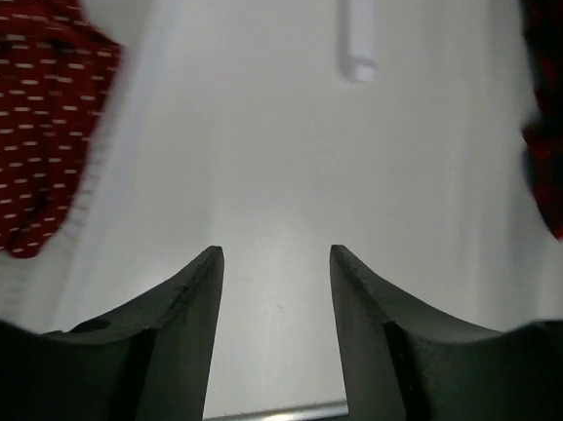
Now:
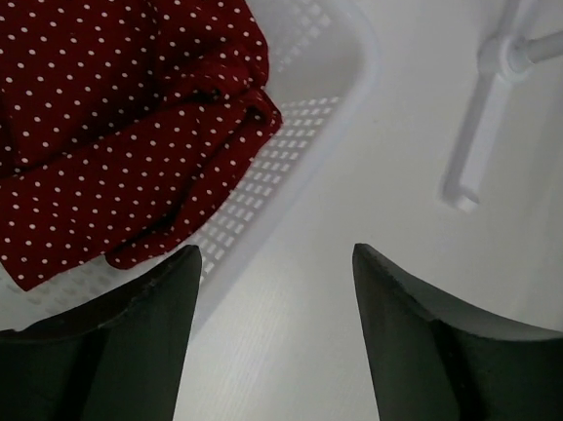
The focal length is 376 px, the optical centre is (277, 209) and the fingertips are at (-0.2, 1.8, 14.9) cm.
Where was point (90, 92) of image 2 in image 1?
out of view
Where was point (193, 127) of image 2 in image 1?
[9, 84]
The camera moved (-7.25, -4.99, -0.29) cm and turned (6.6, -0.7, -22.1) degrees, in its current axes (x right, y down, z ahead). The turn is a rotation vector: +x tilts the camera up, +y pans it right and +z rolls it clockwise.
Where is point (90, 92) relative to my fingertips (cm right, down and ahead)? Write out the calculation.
In image 1: out of view, so can't triangulate
Estimated depth ~ 25.8 cm
Right of the camera ~ -13.0 cm
Down from the camera ~ -8.2 cm
From the fingertips = (right, down, depth) - fingertips = (-13.0, -8.2, 25.8) - (-0.2, 1.8, 14.9) = (-12.8, -10.0, 10.9) cm
Would the fingertips close on that exact spot? no
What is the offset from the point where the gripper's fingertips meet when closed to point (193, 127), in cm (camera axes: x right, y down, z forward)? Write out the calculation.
In image 1: (9, 84)
Lens distortion: small
Corrected for the turn = (9, 84) rotated by (-6.6, 0.7, 22.1) degrees = (82, 45)
Disparity in x = 82 - 193 = -111 px
Pixels from centre = 82 - 277 = -195 px
Depth = (focal length * move right - pixels from centre * move ahead) / disparity = (376 * (-7.25) - (-195) * (-0.29)) / (-111) = (-2726 - 56.55) / (-111) = -2782.55 / (-111) = 25.1 cm
Right of the camera = (x - centre x) * depth / focal length = (193 - 277) * 25.1 / 376 = -5.6 cm
Down from the camera = (y - centre y) * depth / focal length = (127 - 209) * 25.1 / 376 = -5.5 cm
From the fingertips = (right, down, depth) - fingertips = (-5.6, -5.5, 25.1) - (-0.2, 1.8, 14.9) = (-5.4, -7.3, 10.2) cm
Would the fingertips close on that exact spot? no
